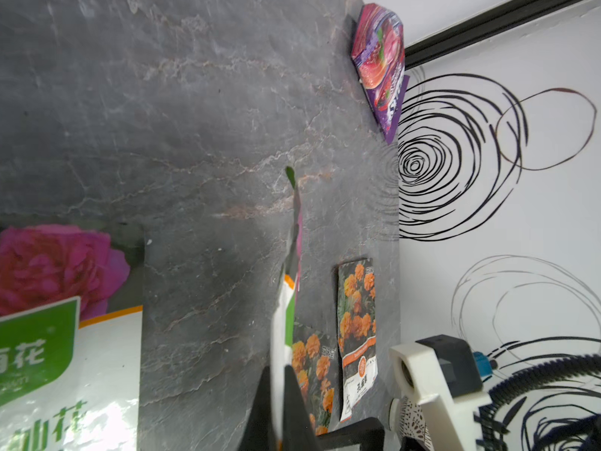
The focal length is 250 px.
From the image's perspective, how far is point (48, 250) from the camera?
92 millimetres

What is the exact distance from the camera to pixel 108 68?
116mm

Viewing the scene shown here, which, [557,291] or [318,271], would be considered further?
[557,291]

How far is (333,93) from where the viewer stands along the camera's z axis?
1.014 ft

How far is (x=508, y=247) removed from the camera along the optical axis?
0.476 meters

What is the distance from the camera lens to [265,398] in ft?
0.235

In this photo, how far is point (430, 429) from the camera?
187mm

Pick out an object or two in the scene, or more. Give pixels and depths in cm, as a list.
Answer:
- similar packet (15, 331): 8.3 cm
- purple-pink candy bag (381, 66): 36.8 cm

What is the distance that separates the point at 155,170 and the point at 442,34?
61.0cm

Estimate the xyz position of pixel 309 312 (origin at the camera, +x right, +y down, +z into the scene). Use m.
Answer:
(0.007, 0.083, 0.256)

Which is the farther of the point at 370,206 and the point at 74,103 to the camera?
the point at 370,206

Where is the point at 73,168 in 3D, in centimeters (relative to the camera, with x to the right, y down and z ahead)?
(-10.2, -2.4, 10.3)

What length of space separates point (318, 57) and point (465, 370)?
29.8cm

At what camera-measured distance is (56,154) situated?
9.9 cm

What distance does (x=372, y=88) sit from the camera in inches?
14.76

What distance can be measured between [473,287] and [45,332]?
58.8 cm

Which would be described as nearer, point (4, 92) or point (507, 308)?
point (4, 92)

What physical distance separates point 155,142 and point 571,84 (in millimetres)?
618
